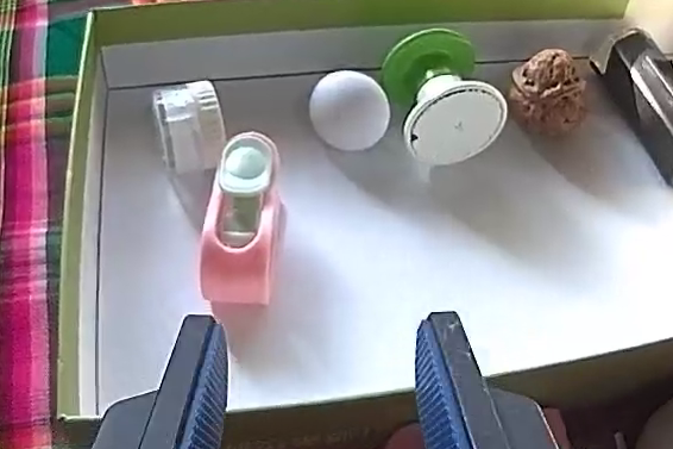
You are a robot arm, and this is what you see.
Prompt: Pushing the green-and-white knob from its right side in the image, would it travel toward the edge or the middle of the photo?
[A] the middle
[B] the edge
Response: A

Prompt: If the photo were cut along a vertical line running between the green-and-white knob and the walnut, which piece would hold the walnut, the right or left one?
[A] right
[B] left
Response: A

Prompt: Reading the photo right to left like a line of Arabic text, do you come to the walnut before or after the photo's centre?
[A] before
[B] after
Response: A

